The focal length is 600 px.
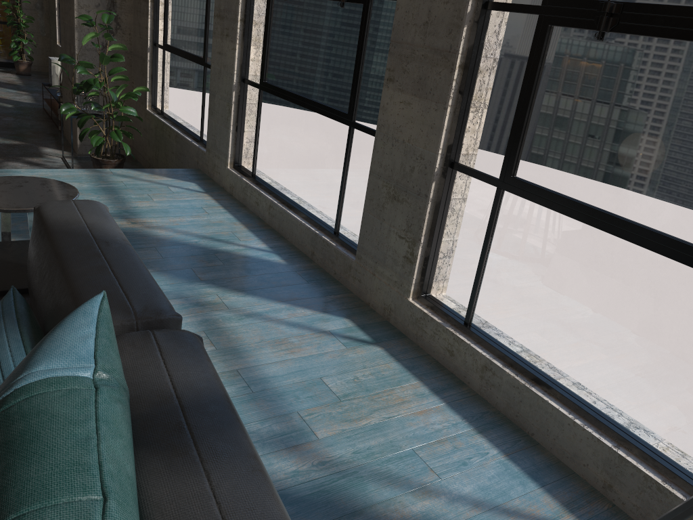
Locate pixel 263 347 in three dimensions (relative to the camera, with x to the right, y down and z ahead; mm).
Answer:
(-346, 366, 2507)

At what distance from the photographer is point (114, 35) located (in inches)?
247

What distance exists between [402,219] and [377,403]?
0.88 m

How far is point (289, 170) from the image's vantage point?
12.4ft

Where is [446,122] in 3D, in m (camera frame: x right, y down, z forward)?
(0.41, -0.56, 2.46)

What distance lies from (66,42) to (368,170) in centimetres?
505

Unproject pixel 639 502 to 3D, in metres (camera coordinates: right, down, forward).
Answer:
(0.91, 0.75, 1.85)

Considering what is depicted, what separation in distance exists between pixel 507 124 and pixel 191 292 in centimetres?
163

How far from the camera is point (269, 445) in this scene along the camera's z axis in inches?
77.0

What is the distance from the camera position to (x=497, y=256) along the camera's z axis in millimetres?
2365

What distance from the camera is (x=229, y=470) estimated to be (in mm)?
869

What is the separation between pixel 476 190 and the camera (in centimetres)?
243

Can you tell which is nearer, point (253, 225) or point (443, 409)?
point (443, 409)

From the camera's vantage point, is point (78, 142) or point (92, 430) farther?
point (78, 142)

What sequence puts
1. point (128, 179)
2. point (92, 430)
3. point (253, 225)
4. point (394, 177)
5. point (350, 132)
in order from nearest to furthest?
point (92, 430) < point (394, 177) < point (350, 132) < point (253, 225) < point (128, 179)

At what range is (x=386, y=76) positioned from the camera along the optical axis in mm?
2744

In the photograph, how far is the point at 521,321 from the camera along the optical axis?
2286 mm

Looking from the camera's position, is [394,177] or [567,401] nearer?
[567,401]

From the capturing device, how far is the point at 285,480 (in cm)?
182

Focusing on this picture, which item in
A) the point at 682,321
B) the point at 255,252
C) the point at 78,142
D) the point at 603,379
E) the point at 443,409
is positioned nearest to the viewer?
the point at 682,321

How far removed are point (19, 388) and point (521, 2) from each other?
6.70 ft

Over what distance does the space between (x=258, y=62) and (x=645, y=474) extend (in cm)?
331

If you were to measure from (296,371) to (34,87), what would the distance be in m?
9.62
